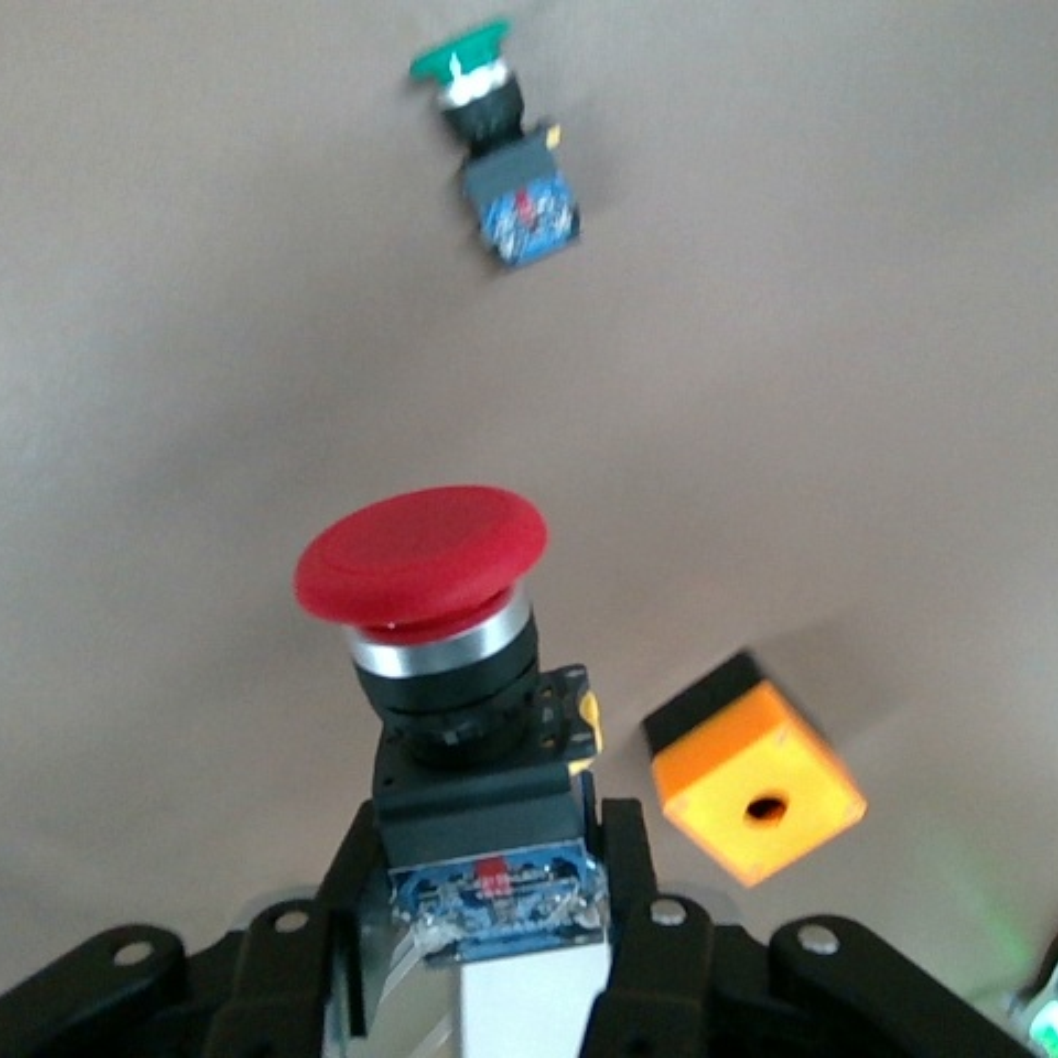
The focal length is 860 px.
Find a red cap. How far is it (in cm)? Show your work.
Location: (426, 563)
Endpoints: (295, 592), (546, 542)
Size in pixels = sqrt((546 - 295)**2 + (592 - 542)**2) = 256 px
Actual size ~ 3.9 cm
Distance from the camera = focal length * actual size / size in pixels = 860 * 3.9 / 256 = 13.1 cm
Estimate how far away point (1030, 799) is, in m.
0.522
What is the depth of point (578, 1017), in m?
0.409
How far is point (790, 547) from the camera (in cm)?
42.1
